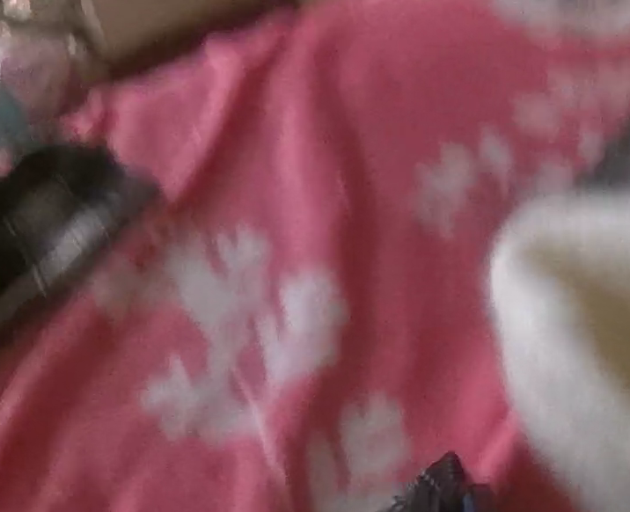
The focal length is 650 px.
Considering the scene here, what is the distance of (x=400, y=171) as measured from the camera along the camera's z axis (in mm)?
206

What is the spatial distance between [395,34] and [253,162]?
0.088 meters

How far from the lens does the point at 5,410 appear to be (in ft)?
0.547

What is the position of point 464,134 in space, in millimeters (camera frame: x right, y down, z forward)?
(49, -42, 214)

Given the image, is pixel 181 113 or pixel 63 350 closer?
pixel 63 350

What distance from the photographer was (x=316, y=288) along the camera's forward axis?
177mm

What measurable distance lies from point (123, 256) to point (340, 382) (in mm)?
83

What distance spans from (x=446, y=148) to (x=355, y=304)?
69mm

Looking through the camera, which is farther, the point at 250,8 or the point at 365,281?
the point at 250,8

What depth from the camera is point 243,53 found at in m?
0.261

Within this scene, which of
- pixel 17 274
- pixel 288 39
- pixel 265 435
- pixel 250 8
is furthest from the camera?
pixel 250 8

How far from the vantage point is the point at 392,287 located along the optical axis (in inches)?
7.02

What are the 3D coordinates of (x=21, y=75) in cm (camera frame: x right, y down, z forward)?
(-55.3, -34.9, 110.9)

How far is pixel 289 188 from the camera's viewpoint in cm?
20.5

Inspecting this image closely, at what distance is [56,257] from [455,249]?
4.98 inches

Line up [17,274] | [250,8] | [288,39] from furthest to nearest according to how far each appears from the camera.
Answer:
[250,8], [288,39], [17,274]

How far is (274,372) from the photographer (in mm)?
163

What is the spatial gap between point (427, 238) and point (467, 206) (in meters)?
0.018

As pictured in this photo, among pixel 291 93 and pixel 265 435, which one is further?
pixel 291 93

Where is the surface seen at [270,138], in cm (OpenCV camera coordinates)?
(-1.6, -4.0, 22.2)

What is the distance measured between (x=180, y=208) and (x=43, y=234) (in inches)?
2.02

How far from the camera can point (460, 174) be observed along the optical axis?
0.203 metres

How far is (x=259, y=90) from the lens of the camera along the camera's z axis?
24.4 cm
